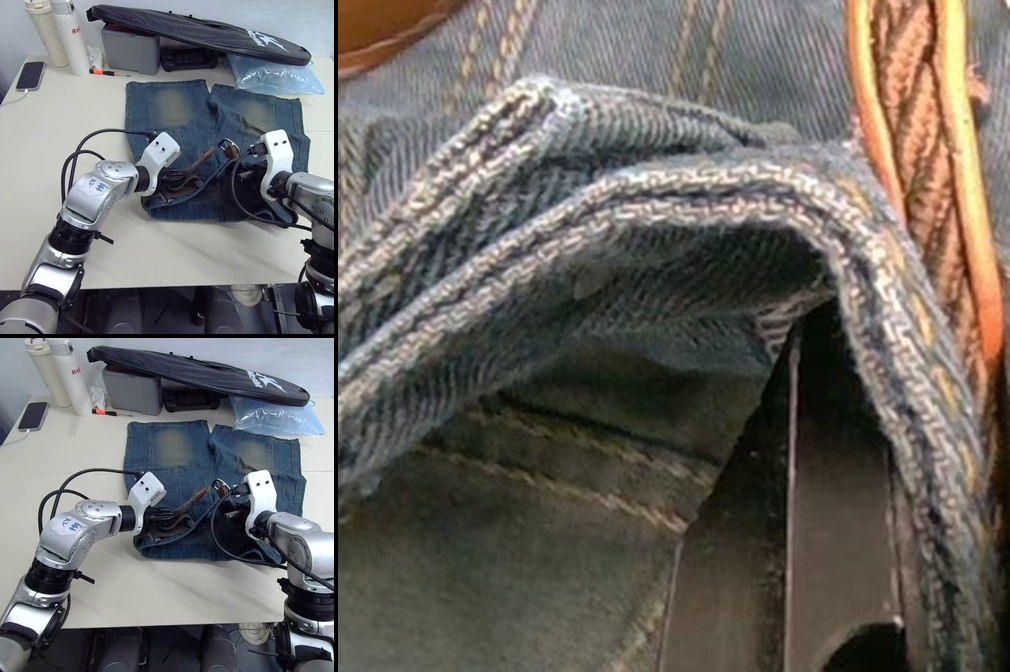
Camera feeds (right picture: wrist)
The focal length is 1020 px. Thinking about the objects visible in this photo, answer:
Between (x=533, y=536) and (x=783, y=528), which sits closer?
(x=783, y=528)

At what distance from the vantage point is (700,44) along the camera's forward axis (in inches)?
6.60

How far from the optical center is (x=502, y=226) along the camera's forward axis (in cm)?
7.7

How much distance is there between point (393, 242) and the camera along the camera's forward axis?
79 millimetres

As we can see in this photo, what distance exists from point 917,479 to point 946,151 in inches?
0.96

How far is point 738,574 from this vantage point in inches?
2.44

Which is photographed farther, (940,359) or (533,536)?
(533,536)

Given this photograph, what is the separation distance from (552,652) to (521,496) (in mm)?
20

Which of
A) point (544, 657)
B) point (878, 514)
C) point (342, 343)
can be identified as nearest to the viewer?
point (878, 514)

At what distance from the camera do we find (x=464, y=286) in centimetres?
7.7

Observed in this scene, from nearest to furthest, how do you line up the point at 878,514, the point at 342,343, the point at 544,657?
the point at 878,514 < the point at 342,343 < the point at 544,657

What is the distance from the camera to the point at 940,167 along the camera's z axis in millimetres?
72

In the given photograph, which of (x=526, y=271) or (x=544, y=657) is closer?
(x=526, y=271)

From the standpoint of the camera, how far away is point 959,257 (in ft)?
0.23

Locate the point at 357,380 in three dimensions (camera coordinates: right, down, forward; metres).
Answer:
(-0.023, 0.003, 0.080)

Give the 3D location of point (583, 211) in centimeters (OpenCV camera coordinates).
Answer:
(-0.6, -0.9, 7.4)

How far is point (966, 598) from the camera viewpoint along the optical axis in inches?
2.42

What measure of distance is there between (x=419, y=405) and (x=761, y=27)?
10.3cm

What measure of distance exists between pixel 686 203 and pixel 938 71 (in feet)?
0.07

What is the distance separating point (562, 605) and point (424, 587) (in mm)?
19

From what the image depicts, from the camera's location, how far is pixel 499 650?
0.434ft

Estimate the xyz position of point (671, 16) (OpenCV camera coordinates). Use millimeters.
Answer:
(-1, -53, 172)
